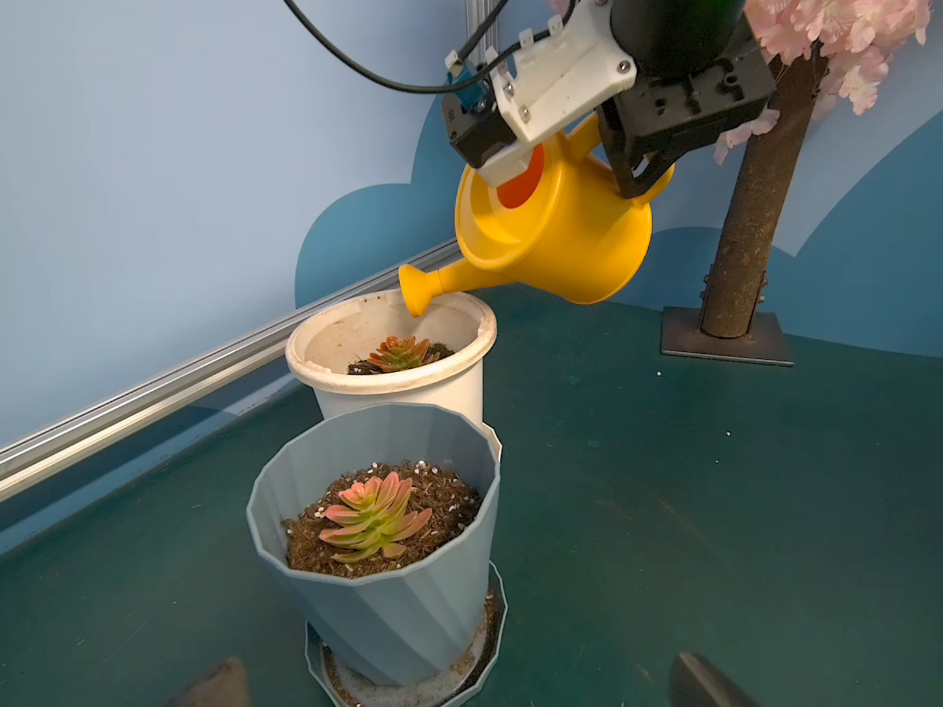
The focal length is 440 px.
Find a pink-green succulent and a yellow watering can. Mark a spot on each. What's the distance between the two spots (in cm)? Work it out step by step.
Pink-green succulent: at (372, 516), depth ≈ 24.5 cm
Yellow watering can: at (560, 235), depth ≈ 27.2 cm
Difference in the image plane ≈ 19.3 cm
Depth difference = 27.2 - 24.5 = 2.7 cm
Straight-line distance = sqrt(difference in the image plane^2 + depth difference^2) = sqrt(19.3^2 + 2.7^2) = 19.5 cm
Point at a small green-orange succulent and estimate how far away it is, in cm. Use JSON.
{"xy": [401, 353], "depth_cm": 35.6}
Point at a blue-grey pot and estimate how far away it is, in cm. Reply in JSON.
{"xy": [403, 615], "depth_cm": 20.0}
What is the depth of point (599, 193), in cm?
27.3
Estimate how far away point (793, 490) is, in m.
0.373
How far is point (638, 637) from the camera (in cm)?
28.7
